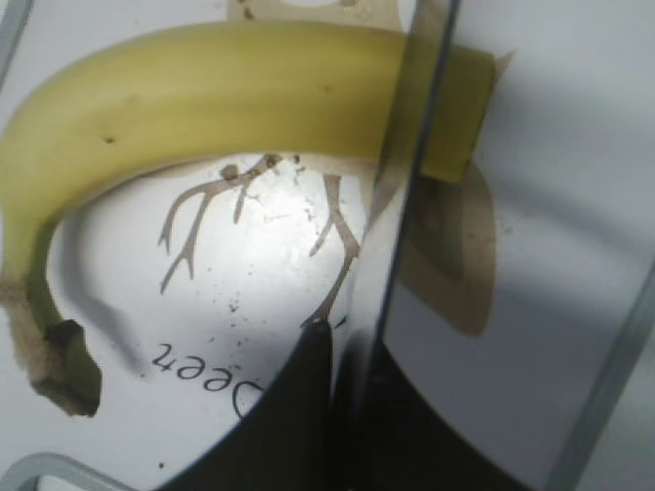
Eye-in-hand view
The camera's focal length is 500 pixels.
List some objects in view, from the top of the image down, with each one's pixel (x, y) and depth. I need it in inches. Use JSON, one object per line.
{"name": "yellow banana", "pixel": [148, 102], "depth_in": 5.0}
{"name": "white cutting board", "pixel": [564, 152], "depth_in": 5.9}

